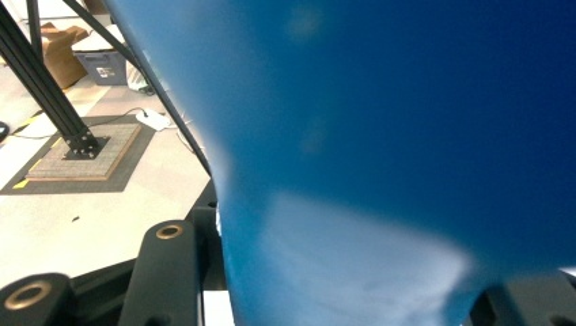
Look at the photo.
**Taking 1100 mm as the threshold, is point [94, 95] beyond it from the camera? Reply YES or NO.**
YES.

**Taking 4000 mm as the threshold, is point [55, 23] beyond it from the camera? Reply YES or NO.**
NO.

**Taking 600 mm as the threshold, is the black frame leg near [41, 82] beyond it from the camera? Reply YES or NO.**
YES.

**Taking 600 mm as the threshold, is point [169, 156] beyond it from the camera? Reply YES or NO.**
YES.

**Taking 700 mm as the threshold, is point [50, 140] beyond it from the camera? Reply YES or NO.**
YES.

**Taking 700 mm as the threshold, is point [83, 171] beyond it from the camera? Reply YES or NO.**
YES.

